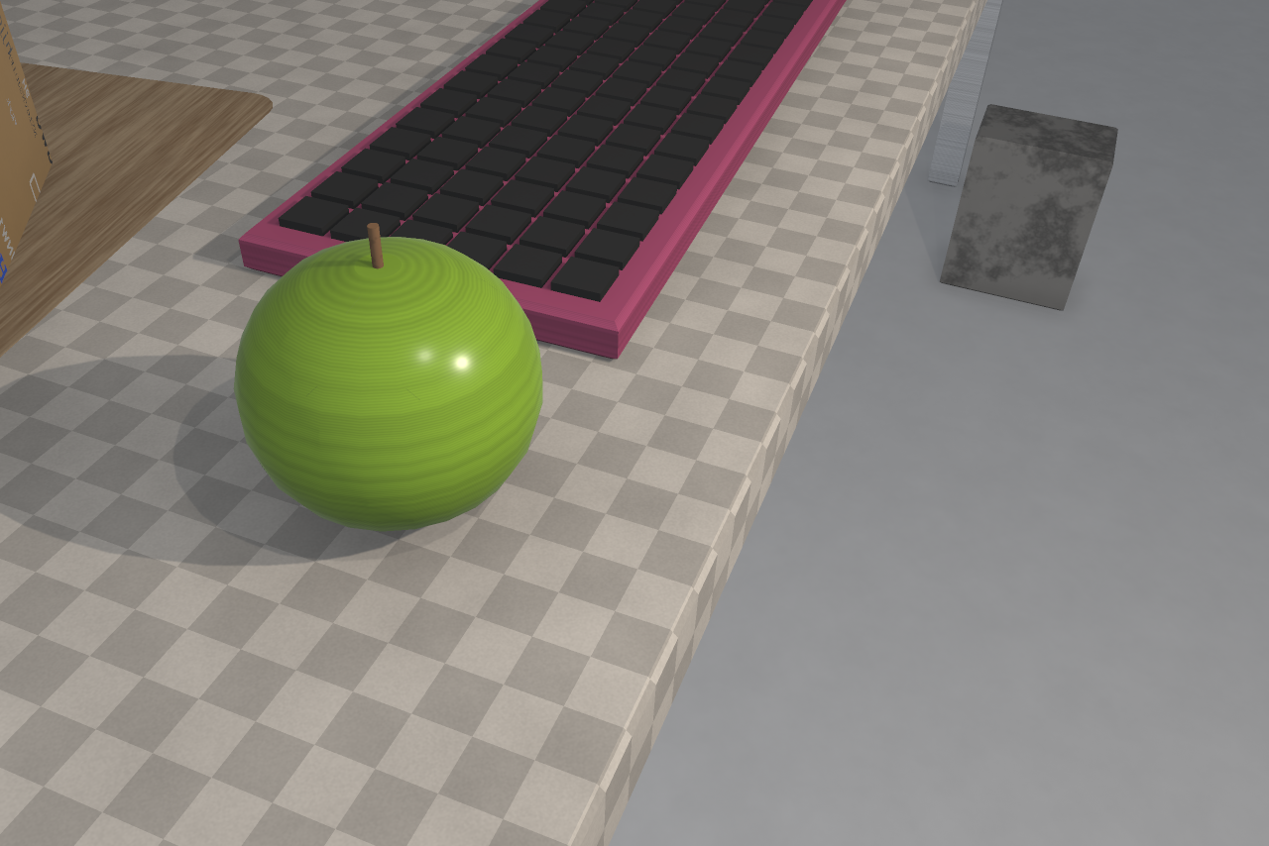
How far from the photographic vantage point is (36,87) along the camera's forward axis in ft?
1.53

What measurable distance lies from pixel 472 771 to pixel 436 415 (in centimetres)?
7.4

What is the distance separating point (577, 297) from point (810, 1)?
0.908 ft

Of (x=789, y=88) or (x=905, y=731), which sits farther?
(x=905, y=731)

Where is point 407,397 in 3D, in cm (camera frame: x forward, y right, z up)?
(23.7, -4.8, 0.5)

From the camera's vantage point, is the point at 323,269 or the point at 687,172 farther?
the point at 687,172

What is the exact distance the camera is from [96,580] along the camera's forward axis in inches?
10.36

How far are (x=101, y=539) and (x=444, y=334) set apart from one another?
0.11 meters

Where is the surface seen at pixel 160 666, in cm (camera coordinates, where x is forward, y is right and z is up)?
(24.5, -10.4, -5.3)

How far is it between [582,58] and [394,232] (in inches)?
6.10

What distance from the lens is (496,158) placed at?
1.303ft

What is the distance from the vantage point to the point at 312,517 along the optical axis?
282 mm

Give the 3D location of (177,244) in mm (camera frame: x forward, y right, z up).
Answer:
(377, -154, 60)

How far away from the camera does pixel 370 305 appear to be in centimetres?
24.0

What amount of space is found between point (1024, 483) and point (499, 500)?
1.20m

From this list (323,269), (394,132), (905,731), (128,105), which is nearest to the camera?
(323,269)

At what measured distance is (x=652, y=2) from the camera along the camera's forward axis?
0.52 metres

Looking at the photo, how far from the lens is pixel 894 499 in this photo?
4.391 ft

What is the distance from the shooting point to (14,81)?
15.07 inches

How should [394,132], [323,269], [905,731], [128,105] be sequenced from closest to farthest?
[323,269]
[394,132]
[128,105]
[905,731]

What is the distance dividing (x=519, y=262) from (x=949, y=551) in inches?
40.55

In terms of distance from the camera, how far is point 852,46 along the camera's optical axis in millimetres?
535
